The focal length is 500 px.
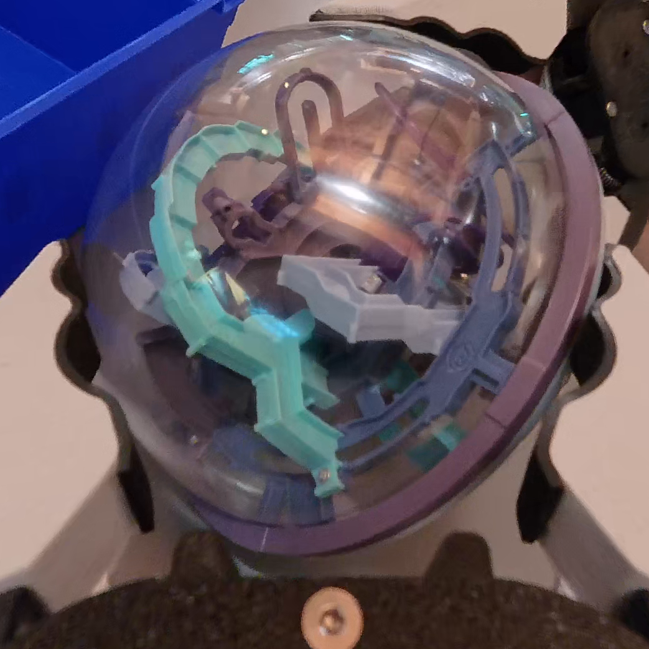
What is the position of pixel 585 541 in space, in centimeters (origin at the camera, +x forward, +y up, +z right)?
(6.6, -2.7, 3.3)

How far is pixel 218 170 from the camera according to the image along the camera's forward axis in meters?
0.124

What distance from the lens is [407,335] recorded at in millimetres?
113

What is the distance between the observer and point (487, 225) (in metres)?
0.117

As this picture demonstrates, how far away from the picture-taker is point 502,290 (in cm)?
11.4

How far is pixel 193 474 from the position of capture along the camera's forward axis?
125mm

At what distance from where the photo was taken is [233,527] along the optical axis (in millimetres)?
125

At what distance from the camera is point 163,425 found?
4.97 inches

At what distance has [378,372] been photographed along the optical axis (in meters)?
0.116

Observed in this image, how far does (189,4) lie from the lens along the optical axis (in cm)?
22.6

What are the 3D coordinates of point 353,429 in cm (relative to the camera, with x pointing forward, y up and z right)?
(11.5, -2.3, 0.7)
